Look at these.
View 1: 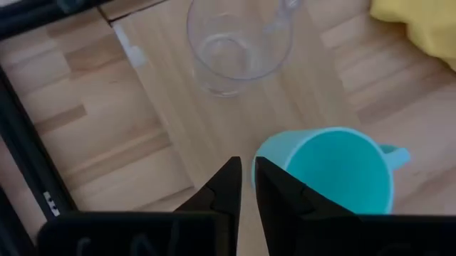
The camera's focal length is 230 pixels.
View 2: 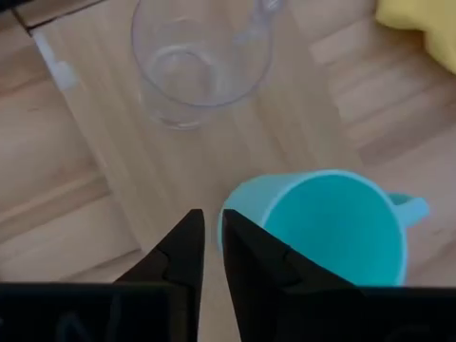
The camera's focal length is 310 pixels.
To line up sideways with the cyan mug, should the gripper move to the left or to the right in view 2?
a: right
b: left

a

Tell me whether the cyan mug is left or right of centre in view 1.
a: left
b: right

b

